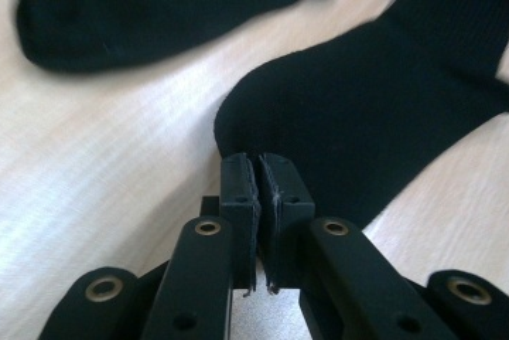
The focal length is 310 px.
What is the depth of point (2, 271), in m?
0.101
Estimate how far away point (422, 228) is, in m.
0.135
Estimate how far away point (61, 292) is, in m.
0.102
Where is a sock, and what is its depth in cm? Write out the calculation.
Location: (358, 105)
Opposite edges: (339, 36), (433, 158)
Size in pixels = sqrt((433 - 339)**2 + (158 - 36)**2) = 154 px
Actual size ~ 8.1 cm
Distance from the camera = focal length * actual size / size in pixels = 310 * 8.1 / 154 = 16.3 cm
